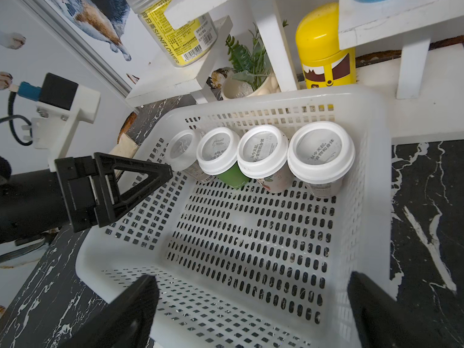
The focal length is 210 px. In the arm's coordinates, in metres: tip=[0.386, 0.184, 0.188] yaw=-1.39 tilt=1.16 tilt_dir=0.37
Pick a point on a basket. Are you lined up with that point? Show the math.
Basket: at (253, 257)
Where the gripper would land, going straight down: (318, 314)
Offset right in the image ≈ -0.074 m
Offset up in the image ≈ 0.061 m
Image right, in the arm's axes = (cos(yaw), sin(yaw)) = (cos(-1.39), sin(-1.39)) = (0.180, -0.984)
Image up, in the arm's axes = (-sin(yaw), cos(yaw)) = (0.984, 0.180)
Move = offset right * image right + offset up * image up = -0.074 * (0.180, -0.984) + 0.061 * (0.984, 0.180) = (0.047, 0.084) m
New position = tip + move = (0.386, 0.184) + (0.047, 0.084) = (0.433, 0.268) m
Distance to move = sqrt(0.047^2 + 0.084^2) = 0.096 m
Lined up (within 0.02 m)? 0.096 >= 0.02, so no
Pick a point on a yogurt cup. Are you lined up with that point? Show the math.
Yogurt cup: at (322, 150)
Where the gripper would land, going straight down: (318, 314)
Offset right in the image ≈ 0.042 m
Offset up in the image ≈ 0.142 m
Image right, in the arm's axes = (cos(yaw), sin(yaw)) = (cos(-1.39), sin(-1.39)) = (0.180, -0.984)
Image up, in the arm's axes = (-sin(yaw), cos(yaw)) = (0.984, 0.180)
Move = offset right * image right + offset up * image up = 0.042 * (0.180, -0.984) + 0.142 * (0.984, 0.180) = (0.147, -0.016) m
New position = tip + move = (0.386, 0.184) + (0.147, -0.016) = (0.533, 0.168) m
Distance to move = sqrt(0.147^2 + (-0.016)^2) = 0.148 m
Lined up (within 0.02 m)? 0.148 >= 0.02, so no
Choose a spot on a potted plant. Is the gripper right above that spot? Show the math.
Potted plant: at (253, 81)
Where the gripper would land, going straight down: (318, 314)
Offset right in the image ≈ -0.034 m
Offset up in the image ≈ 0.285 m
Image right, in the arm's axes = (cos(yaw), sin(yaw)) = (cos(-1.39), sin(-1.39)) = (0.180, -0.984)
Image up, in the arm's axes = (-sin(yaw), cos(yaw)) = (0.984, 0.180)
Move = offset right * image right + offset up * image up = -0.034 * (0.180, -0.984) + 0.285 * (0.984, 0.180) = (0.274, 0.085) m
New position = tip + move = (0.386, 0.184) + (0.274, 0.085) = (0.660, 0.269) m
Distance to move = sqrt(0.274^2 + 0.085^2) = 0.287 m
Lined up (within 0.02 m)? 0.287 >= 0.02, so no
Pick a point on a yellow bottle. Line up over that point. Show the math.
Yellow bottle: at (328, 63)
Where the gripper would land, going straight down: (318, 314)
Offset right in the image ≈ 0.076 m
Offset up in the image ≈ 0.248 m
Image right, in the arm's axes = (cos(yaw), sin(yaw)) = (cos(-1.39), sin(-1.39)) = (0.180, -0.984)
Image up, in the arm's axes = (-sin(yaw), cos(yaw)) = (0.984, 0.180)
Move = offset right * image right + offset up * image up = 0.076 * (0.180, -0.984) + 0.248 * (0.984, 0.180) = (0.258, -0.030) m
New position = tip + move = (0.386, 0.184) + (0.258, -0.030) = (0.644, 0.154) m
Distance to move = sqrt(0.258^2 + (-0.030)^2) = 0.260 m
Lined up already (within 0.02 m)? 0.260 >= 0.02, so no
